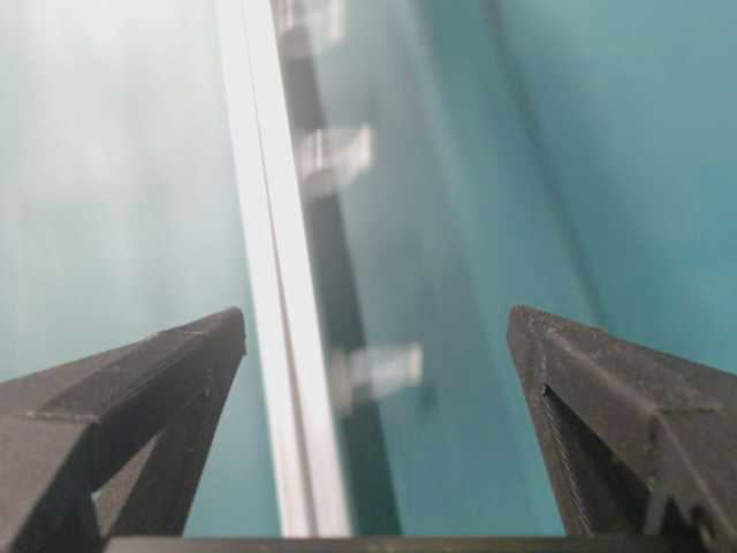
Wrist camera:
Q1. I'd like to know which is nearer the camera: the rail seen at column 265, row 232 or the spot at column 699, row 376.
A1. the spot at column 699, row 376

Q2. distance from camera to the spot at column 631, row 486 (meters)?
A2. ~0.119 meters

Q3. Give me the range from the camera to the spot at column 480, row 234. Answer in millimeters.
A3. ~437 millimeters

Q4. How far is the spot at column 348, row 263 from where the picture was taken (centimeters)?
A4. ~43.9 centimeters

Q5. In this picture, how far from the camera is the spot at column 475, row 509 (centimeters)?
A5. ~37.4 centimeters

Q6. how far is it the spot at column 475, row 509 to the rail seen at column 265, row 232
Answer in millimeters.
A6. ~183 millimeters

